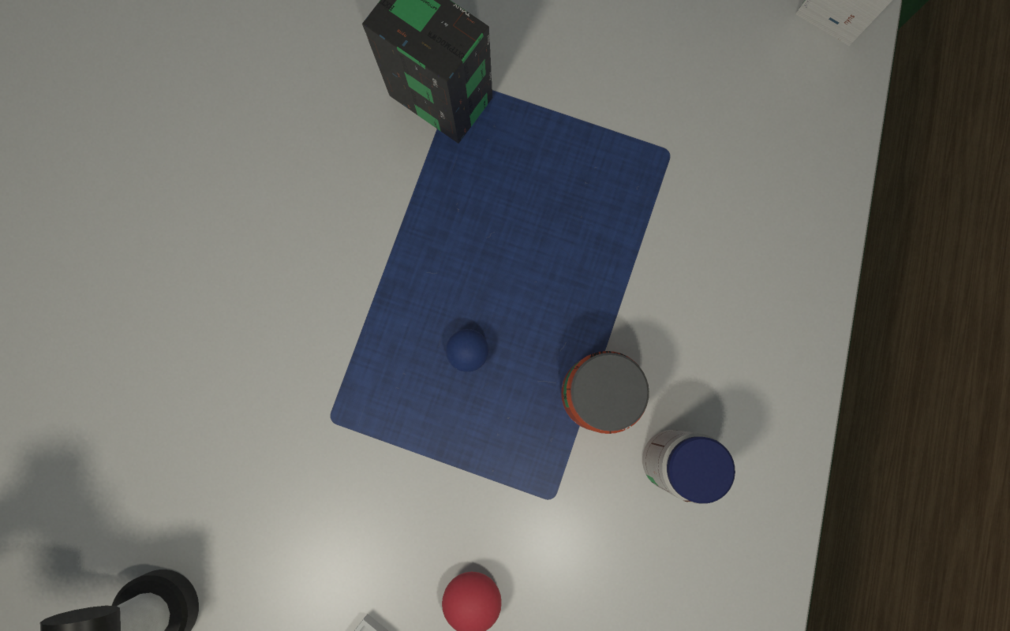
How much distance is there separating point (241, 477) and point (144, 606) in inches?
5.56

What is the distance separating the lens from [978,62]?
46.90 inches

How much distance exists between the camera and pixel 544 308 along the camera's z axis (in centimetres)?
80.6

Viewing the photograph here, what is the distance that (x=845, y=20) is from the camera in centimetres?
80.3

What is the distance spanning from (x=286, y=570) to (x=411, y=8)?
0.545 m

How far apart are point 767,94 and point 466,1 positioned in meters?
0.336

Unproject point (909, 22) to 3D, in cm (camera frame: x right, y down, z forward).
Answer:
(76.2, -55.2, 147.6)

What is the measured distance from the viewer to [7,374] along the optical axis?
0.800 meters

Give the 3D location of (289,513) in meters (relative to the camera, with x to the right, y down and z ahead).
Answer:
(-0.215, 0.198, 0.783)

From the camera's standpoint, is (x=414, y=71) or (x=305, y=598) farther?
(x=305, y=598)

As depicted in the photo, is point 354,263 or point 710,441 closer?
point 710,441

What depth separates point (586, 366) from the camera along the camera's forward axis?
70.3 cm

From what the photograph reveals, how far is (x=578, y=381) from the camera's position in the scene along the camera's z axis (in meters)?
0.701

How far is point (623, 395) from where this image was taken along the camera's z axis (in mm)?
700

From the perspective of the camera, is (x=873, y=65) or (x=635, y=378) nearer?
(x=635, y=378)

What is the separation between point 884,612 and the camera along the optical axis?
1.144 meters

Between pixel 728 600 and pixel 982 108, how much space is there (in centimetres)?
85.0
